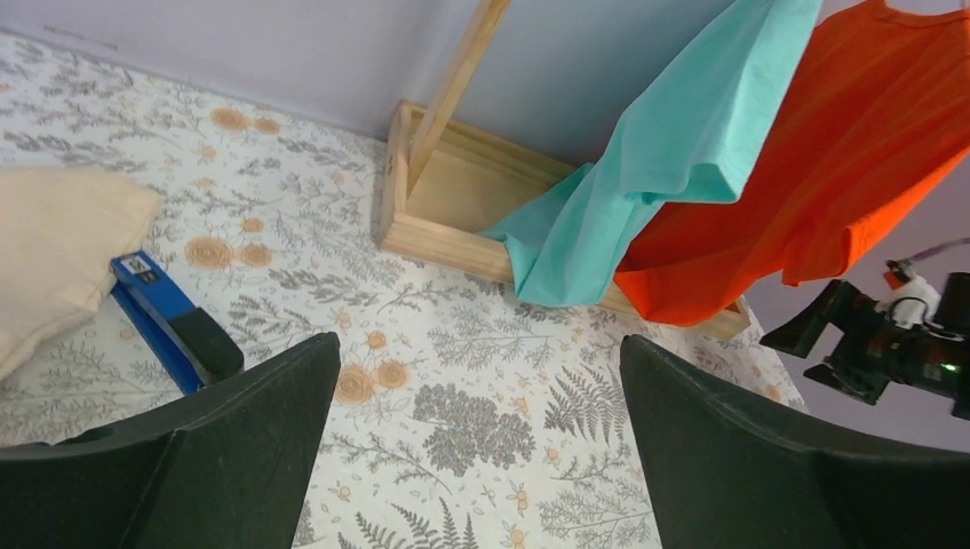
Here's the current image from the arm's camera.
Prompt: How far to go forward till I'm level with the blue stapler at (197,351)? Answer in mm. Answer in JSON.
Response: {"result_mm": 98}

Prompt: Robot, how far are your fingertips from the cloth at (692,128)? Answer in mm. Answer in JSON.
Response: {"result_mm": 280}

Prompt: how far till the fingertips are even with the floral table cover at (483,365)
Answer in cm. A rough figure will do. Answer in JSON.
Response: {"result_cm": 19}

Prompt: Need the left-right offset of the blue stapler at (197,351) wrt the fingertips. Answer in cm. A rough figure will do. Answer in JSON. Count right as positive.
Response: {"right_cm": -20}

